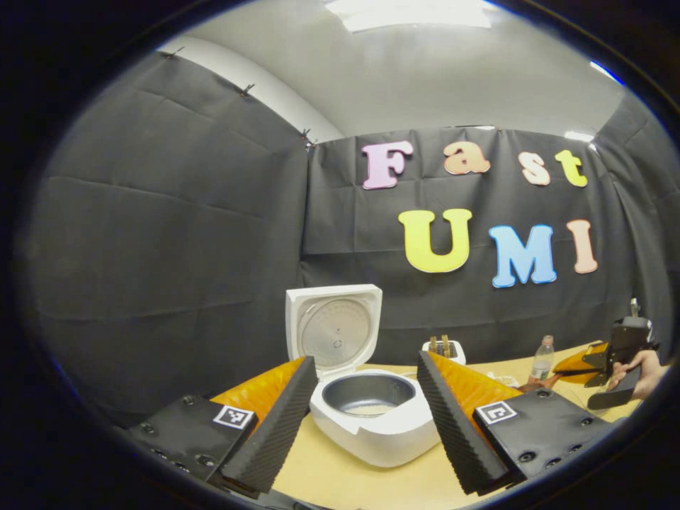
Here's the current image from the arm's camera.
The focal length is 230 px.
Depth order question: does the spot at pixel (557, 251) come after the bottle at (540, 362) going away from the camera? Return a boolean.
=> True
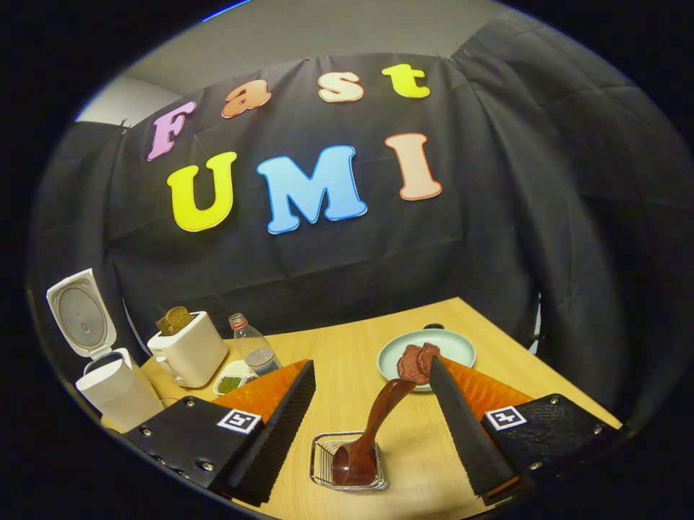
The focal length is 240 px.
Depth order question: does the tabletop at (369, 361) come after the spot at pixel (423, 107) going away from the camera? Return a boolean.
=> False
